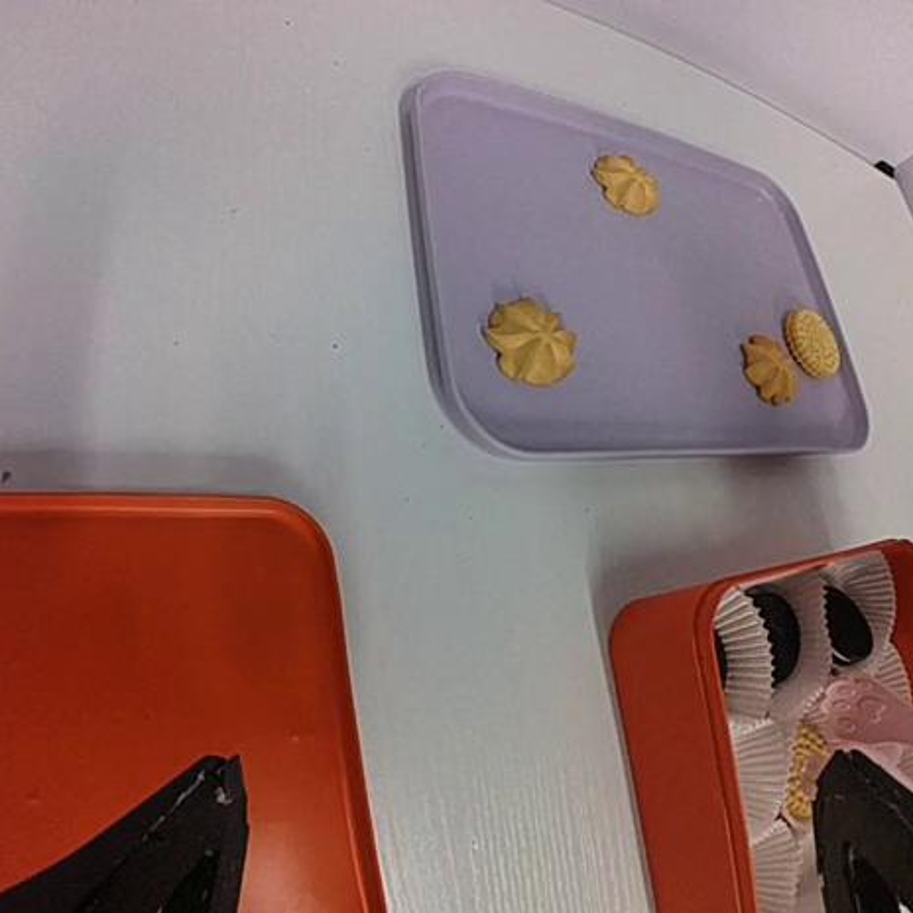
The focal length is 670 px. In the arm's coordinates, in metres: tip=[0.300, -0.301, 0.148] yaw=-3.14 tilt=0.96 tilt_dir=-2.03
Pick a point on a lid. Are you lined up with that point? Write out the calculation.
Lid: pixel (115, 640)
Where the gripper would land, going straight down: (311, 747)
Error right in the picture ≈ -0.068 m
Error up in the picture ≈ 0.027 m
Picture right, in the arm's axes = (cos(yaw), sin(yaw)) = (cos(-3.14), sin(-3.14)) = (-1.000, -0.002)
Picture up, in the arm's axes = (-sin(yaw), cos(yaw)) = (0.002, -1.000)
Move = error right × picture right + error up × picture up = -0.068 × (-1.000, -0.002) + 0.027 × (0.002, -1.000) = (0.068, -0.027) m
Target = tip + move = (0.300, -0.301) + (0.068, -0.027) = (0.368, -0.328) m
Length of the move = √(0.068² + (-0.027)²) = 0.073 m
Lined up (within 0.02 m)? 0.073 ≥ 0.02, so no
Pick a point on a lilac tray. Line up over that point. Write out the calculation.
Lilac tray: pixel (662, 294)
Where the gripper would land, going straight down: (311, 747)
Error right in the picture ≈ 0.163 m
Error up in the picture ≈ 0.234 m
Picture right, in the arm's axes = (cos(yaw), sin(yaw)) = (cos(-3.14), sin(-3.14)) = (-1.000, -0.002)
Picture up, in the arm's axes = (-sin(yaw), cos(yaw)) = (0.002, -1.000)
Move = error right × picture right + error up × picture up = 0.163 × (-1.000, -0.002) + 0.234 × (0.002, -1.000) = (-0.163, -0.234) m
Target = tip + move = (0.300, -0.301) + (-0.163, -0.234) = (0.137, -0.535) m
Length of the move = √((-0.163)² + (-0.234)²) = 0.285 m
Already lined up (within 0.02 m)? 0.285 ≥ 0.02, so no
